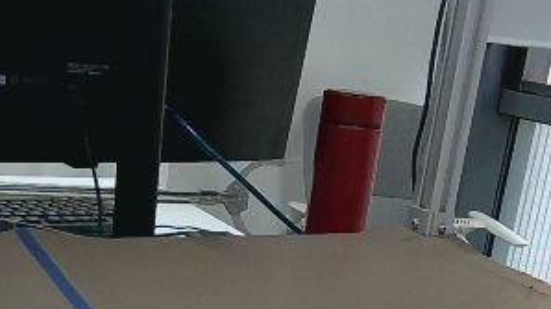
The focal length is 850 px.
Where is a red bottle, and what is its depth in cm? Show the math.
Pixel: (350, 117)
Edge pixels: (315, 159), (376, 168)
Span in pixels = √((376 − 315)² + (168 − 159)²) = 62 px
Real span ≈ 6.0 cm
Depth = focal length × real span / span in pixels = 850 × 6.0 / 62 = 82.3 cm
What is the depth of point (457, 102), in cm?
76.4
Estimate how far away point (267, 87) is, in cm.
90.3
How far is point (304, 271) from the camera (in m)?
0.641
